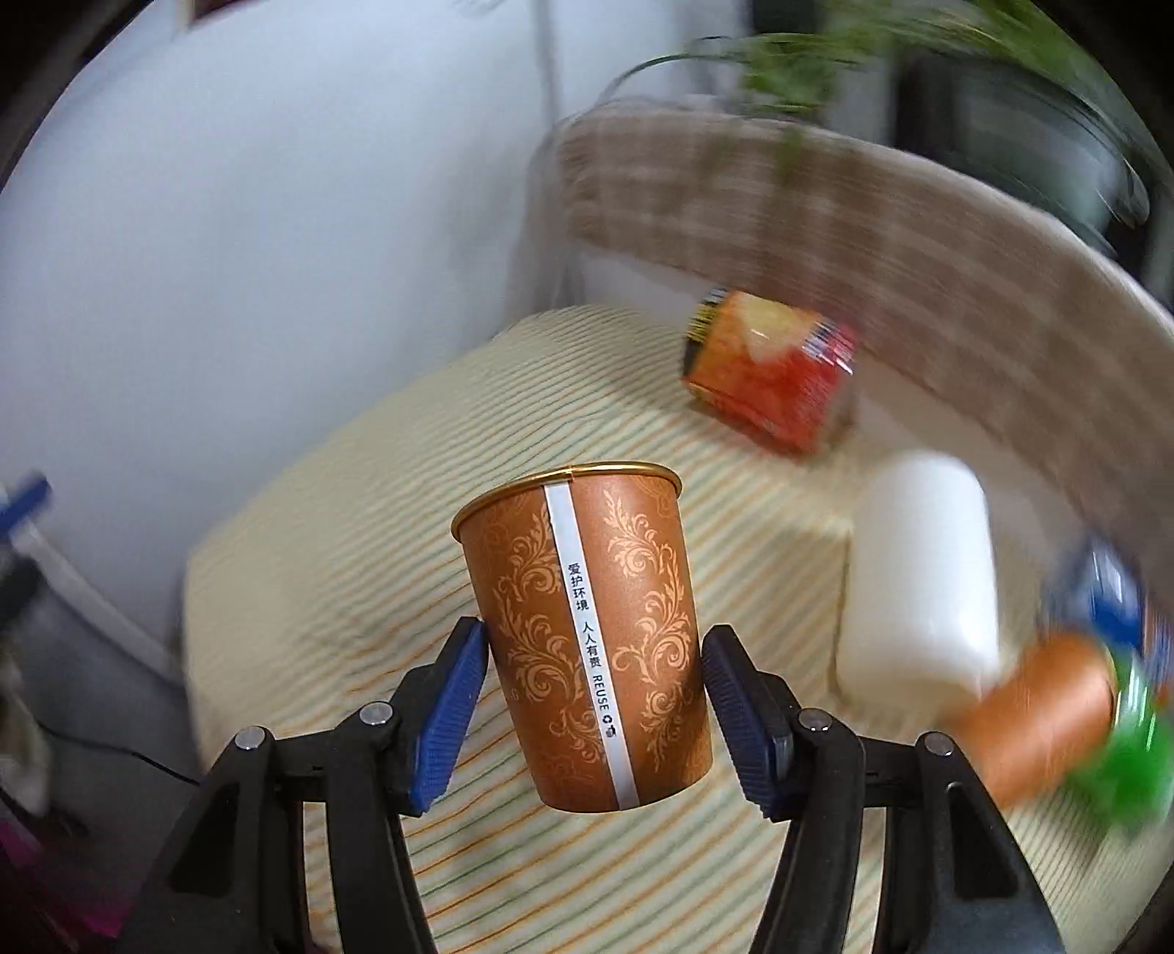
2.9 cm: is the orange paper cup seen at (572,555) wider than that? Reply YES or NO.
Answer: YES
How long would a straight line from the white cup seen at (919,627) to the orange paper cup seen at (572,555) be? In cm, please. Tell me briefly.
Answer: About 11.9 cm, straight-line.
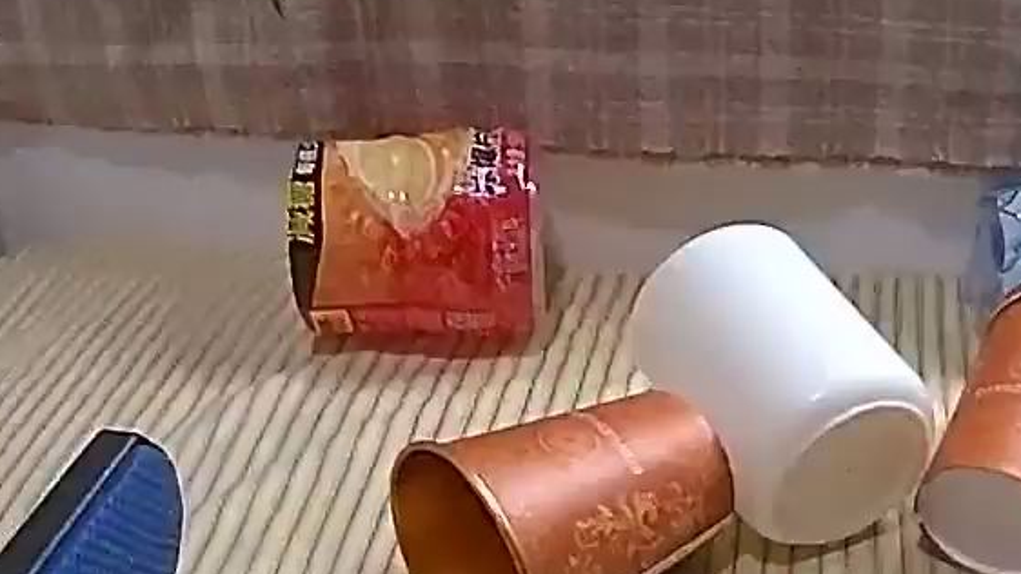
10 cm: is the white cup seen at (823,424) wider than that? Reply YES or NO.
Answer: NO
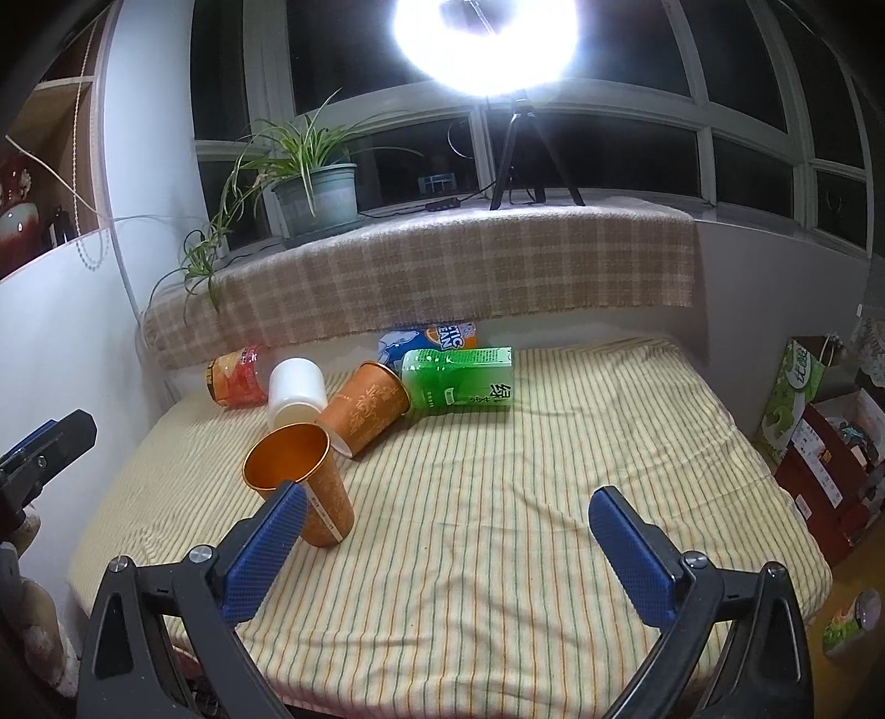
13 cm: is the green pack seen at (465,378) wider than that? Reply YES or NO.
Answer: NO
